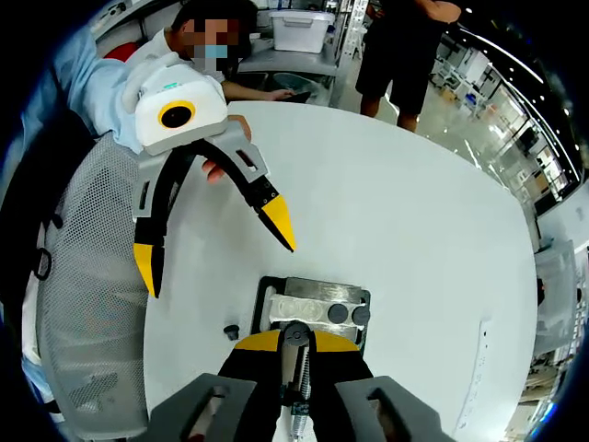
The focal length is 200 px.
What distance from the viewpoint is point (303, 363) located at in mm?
171

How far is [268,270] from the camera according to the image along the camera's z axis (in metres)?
0.23

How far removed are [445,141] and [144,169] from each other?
2696mm

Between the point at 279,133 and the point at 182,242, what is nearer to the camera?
the point at 182,242

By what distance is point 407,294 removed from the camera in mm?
235

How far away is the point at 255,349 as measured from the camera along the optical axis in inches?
3.15

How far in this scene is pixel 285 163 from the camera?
0.966ft

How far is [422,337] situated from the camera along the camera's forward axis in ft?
0.70

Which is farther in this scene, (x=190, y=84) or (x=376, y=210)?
(x=376, y=210)

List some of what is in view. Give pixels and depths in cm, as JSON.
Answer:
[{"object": "held stopper", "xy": [294, 332], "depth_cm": 11.2}]

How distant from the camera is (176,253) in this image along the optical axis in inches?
8.89

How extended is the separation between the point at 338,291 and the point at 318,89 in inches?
51.26

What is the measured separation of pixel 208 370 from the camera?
0.580 ft

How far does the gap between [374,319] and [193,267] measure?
24.1cm

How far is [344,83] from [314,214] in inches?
29.70

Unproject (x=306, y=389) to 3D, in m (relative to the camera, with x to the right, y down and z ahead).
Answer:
(0.010, 0.162, 0.157)

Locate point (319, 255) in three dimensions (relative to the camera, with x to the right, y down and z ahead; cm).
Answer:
(2.9, 2.6, 24.4)

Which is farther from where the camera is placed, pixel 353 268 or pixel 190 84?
pixel 353 268
